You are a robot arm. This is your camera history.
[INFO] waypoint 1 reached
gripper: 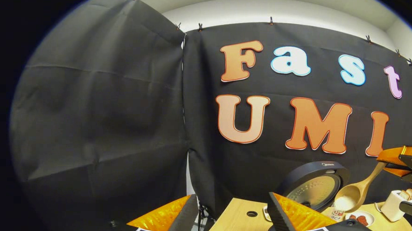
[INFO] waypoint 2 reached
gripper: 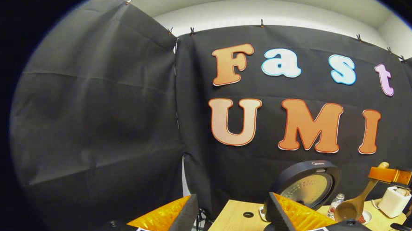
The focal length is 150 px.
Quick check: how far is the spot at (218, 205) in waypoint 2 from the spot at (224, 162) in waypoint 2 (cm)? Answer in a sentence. The distance from the spot at (218, 205) in waypoint 2 to the spot at (224, 162) in waypoint 2 is 45.4 cm.
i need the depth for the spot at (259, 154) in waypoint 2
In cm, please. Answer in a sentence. The z-distance from the camera to the spot at (259, 154) in waypoint 2 is 77.3 cm.
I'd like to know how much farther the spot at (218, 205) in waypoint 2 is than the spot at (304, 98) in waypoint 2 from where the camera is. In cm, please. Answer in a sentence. The extra depth of the spot at (218, 205) in waypoint 2 over the spot at (304, 98) in waypoint 2 is 28.8 cm.
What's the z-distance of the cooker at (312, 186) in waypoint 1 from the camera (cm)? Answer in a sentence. From the lens, the cooker at (312, 186) in waypoint 1 is about 26.4 cm away.
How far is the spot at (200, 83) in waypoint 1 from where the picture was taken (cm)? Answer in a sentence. Seen from the camera, the spot at (200, 83) in waypoint 1 lies at a depth of 99.2 cm.
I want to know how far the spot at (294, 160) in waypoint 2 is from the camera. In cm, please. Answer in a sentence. The spot at (294, 160) in waypoint 2 is at a depth of 67.3 cm.
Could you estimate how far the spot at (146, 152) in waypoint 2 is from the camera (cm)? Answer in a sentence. The camera is separated from the spot at (146, 152) in waypoint 2 by 71.1 cm.
